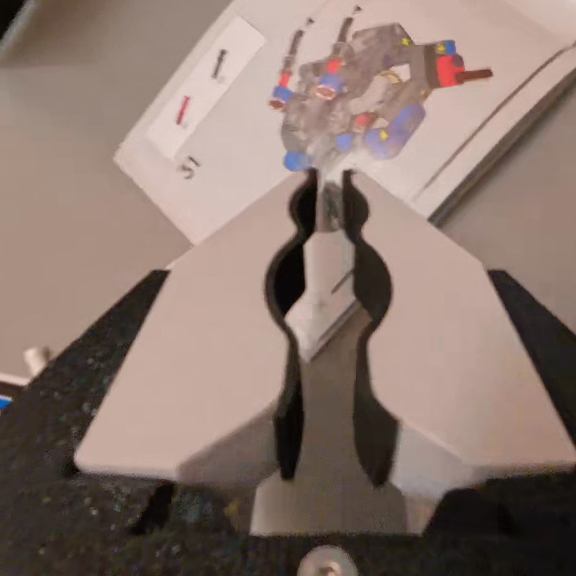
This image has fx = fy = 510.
front-most of the spot at column 209, row 228, the spot at column 548, row 273:
The spot at column 548, row 273
the spot at column 31, row 534 depth value:
0.06 m
depth to the spot at column 9, row 398:
0.18 m
farther object (the spot at column 286, row 198 | the spot at column 102, row 295):
The spot at column 102, row 295
range to the spot at column 207, row 146:
0.17 m
